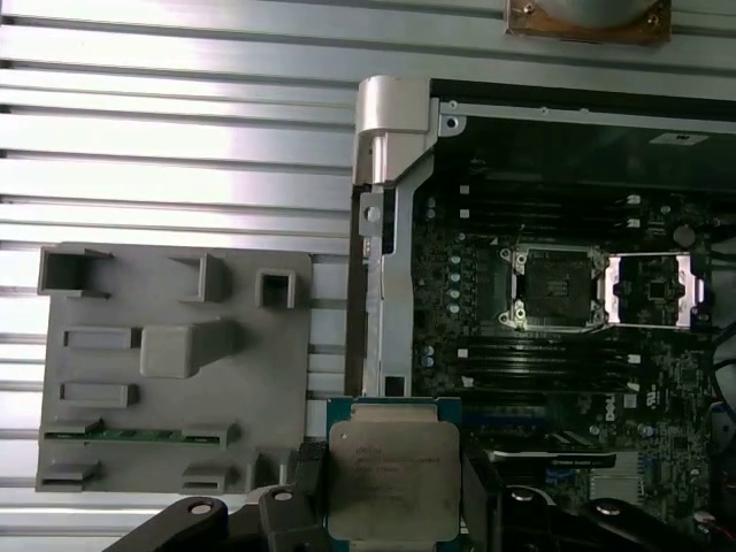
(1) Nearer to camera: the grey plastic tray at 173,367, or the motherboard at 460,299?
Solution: The grey plastic tray.
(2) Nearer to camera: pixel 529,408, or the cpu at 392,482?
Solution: The cpu at 392,482.
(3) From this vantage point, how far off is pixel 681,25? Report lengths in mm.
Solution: 437 millimeters.
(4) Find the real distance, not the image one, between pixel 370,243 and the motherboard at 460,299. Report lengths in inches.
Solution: 3.7 inches.
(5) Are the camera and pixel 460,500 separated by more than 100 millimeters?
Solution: Yep.
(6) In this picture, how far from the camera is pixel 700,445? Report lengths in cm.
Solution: 39.5 centimeters.
